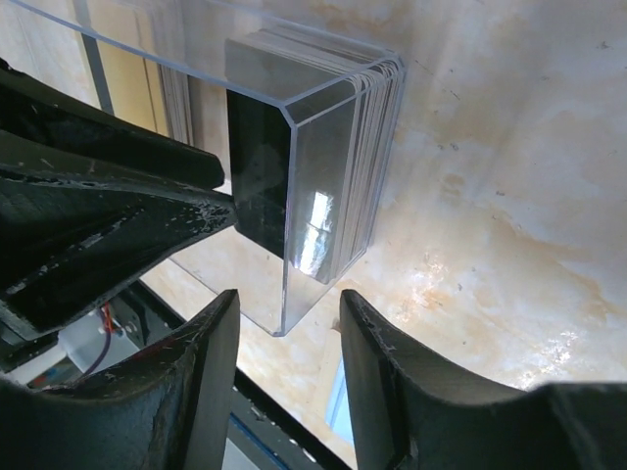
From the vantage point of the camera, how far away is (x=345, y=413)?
11.09 inches

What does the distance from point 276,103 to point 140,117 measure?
0.397 ft

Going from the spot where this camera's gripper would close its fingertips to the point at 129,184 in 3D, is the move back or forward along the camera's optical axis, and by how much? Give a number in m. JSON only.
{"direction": "back", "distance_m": 0.019}

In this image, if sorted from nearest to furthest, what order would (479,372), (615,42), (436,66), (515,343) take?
(615,42)
(436,66)
(515,343)
(479,372)

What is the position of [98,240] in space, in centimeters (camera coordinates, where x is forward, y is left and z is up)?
(13.9, 7.2, -0.2)

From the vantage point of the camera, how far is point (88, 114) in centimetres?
14.3

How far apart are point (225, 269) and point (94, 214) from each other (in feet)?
0.540

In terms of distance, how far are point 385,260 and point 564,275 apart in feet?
0.237

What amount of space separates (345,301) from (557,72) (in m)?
0.088

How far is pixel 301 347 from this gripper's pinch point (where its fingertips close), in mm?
143

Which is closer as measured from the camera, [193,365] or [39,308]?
[193,365]

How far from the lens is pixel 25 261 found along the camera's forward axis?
130mm

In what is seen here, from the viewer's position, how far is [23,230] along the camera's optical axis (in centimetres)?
12.6

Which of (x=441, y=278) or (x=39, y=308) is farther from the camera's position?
(x=441, y=278)

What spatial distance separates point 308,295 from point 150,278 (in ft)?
0.912

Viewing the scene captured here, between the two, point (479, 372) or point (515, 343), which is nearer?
point (515, 343)

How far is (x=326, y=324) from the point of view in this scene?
0.250m

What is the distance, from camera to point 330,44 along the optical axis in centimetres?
14.7

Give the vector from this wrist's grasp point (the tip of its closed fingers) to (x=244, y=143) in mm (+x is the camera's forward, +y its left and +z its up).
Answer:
(0, 16, 54)

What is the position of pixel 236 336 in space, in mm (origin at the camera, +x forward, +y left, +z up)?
(131, 24, -32)

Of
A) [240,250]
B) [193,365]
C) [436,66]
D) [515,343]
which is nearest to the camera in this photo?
[193,365]

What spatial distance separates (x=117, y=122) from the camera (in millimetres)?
150

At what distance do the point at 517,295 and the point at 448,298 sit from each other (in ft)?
0.097

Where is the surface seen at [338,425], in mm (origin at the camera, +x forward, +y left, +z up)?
(296, -17, -134)

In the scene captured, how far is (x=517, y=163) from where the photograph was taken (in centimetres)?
13.8

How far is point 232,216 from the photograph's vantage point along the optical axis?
6.26 inches

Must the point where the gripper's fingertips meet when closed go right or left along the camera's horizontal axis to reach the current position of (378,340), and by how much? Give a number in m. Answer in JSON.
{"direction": "right", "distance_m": 0.023}
